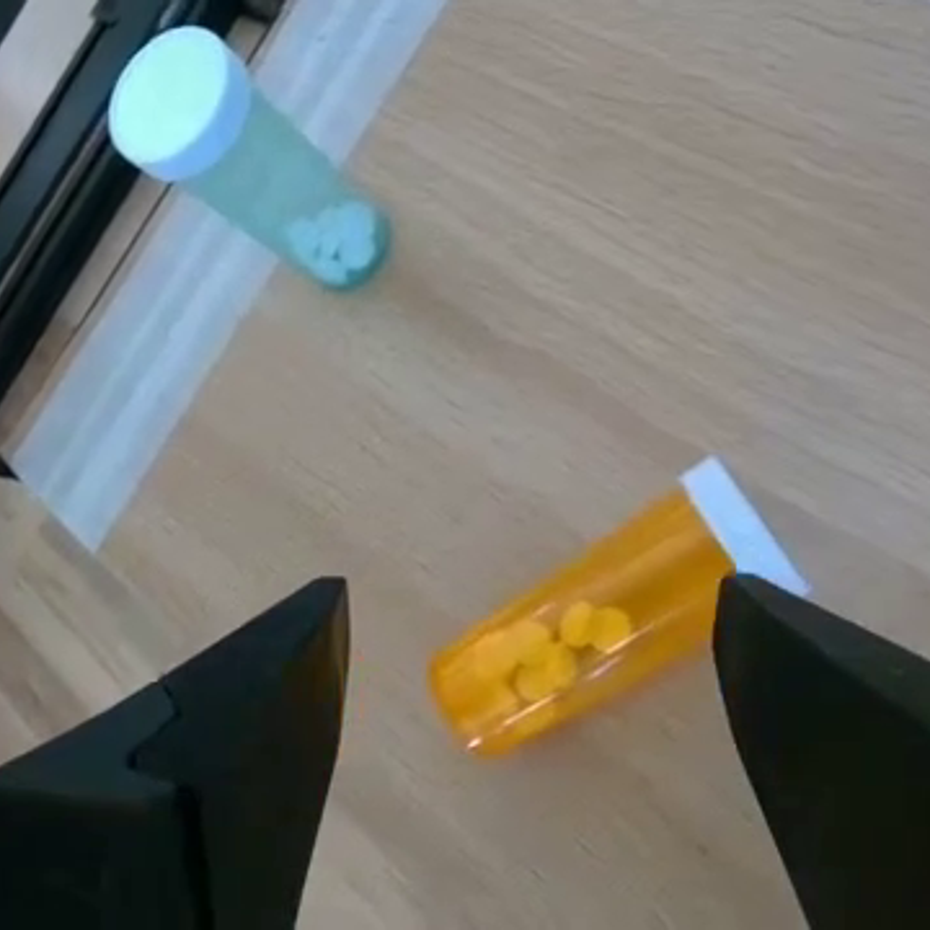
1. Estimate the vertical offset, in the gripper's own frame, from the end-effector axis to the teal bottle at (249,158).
5.6 cm up
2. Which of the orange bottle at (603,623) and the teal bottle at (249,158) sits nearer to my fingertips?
the orange bottle
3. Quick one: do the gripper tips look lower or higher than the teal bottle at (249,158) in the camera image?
lower
